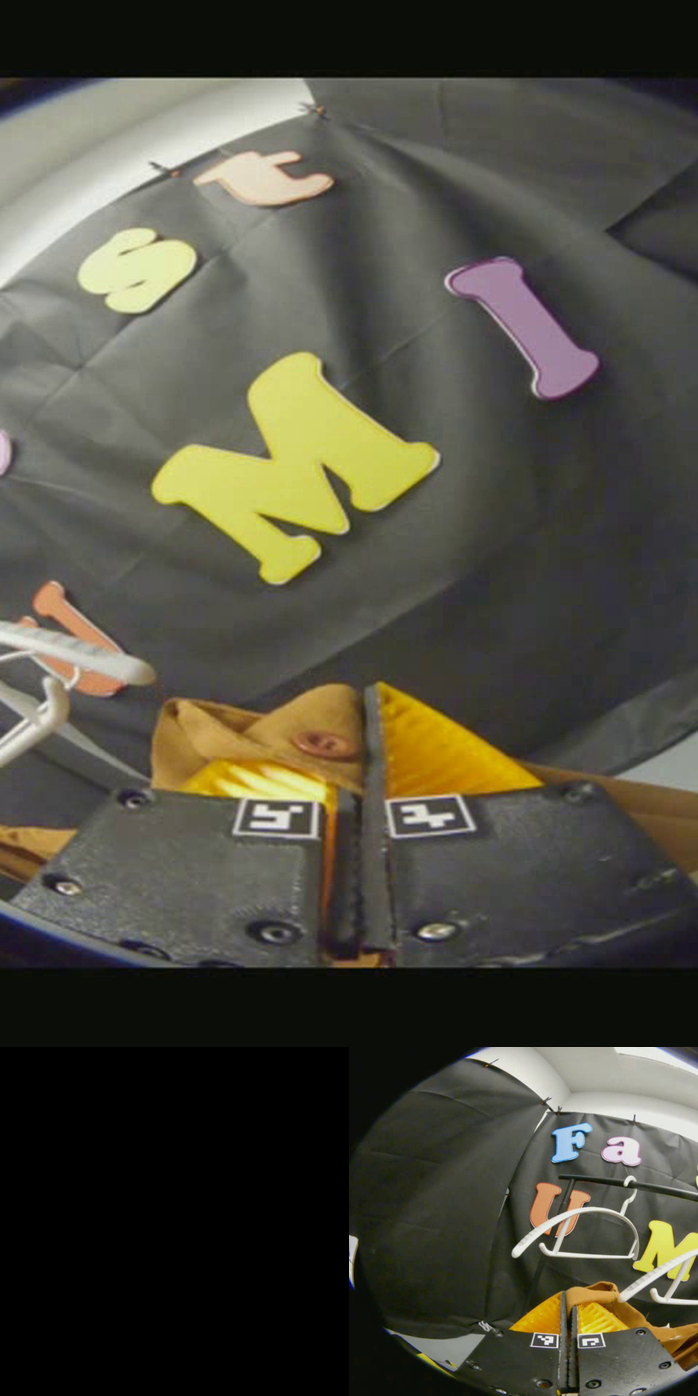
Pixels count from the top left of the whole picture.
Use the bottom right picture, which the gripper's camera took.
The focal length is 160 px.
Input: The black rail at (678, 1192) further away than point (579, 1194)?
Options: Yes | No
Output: No
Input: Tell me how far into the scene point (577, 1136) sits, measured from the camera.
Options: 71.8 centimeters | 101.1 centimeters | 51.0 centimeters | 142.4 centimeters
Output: 71.8 centimeters
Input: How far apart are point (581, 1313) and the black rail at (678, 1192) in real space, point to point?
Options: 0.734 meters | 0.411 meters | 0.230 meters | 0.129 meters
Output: 0.230 meters
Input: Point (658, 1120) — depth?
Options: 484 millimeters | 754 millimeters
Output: 484 millimeters
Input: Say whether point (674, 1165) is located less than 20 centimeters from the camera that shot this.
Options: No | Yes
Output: No
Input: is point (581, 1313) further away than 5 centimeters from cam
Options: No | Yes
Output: Yes
